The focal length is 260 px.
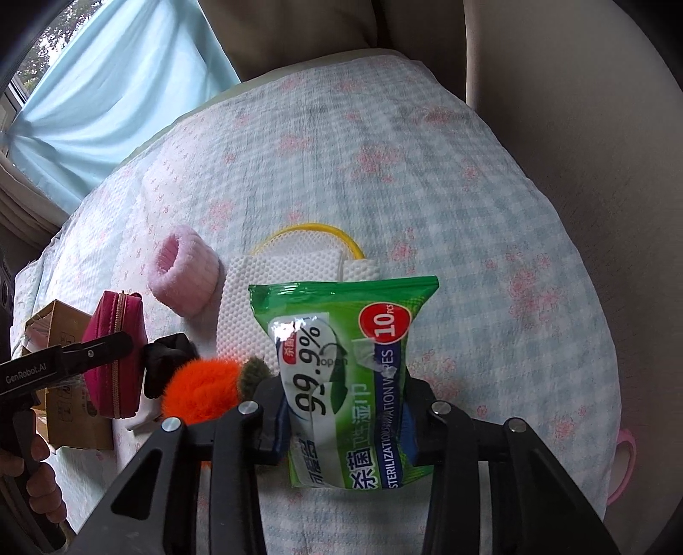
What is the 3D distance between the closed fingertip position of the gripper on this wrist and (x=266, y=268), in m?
0.089

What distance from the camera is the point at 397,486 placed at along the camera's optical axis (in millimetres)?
81

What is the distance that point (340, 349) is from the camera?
82mm

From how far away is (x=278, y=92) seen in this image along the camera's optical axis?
33.7cm

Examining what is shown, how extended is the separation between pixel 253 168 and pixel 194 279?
0.511 feet

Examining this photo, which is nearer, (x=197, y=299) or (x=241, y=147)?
(x=197, y=299)

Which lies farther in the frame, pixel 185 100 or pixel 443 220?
pixel 185 100

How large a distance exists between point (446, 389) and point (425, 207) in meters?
0.133

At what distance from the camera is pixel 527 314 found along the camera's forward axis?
0.137 m

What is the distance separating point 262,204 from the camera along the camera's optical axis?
0.235 metres

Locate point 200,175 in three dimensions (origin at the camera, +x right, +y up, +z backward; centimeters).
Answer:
(-19.5, 16.3, -29.6)

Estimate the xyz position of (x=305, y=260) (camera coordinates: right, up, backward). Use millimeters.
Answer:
(-24, 21, -167)

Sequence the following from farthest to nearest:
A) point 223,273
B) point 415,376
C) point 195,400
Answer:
point 223,273
point 415,376
point 195,400

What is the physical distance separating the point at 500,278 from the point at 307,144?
0.236m

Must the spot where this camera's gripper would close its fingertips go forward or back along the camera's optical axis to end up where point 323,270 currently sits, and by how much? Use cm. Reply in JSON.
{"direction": "forward", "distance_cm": 2.9}

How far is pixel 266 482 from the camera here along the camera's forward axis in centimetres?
13.9

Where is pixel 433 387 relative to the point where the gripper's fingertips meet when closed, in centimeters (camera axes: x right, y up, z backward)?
(5.3, -2.0, -1.2)

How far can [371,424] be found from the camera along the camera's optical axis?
0.272 ft

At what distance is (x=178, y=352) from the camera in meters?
0.166

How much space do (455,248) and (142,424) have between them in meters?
0.325

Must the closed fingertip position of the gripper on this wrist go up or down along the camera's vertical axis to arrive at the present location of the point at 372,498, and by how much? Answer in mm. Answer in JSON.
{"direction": "down", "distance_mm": 88}

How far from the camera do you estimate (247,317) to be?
6.55 inches

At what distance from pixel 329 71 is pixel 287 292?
44.6 cm

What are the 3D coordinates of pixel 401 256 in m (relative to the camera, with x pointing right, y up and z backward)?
(0.042, 0.025, -0.177)

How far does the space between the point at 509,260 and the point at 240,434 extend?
181 millimetres

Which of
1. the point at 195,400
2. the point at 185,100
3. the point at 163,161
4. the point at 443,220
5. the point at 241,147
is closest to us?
the point at 195,400

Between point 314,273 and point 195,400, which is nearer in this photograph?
point 195,400
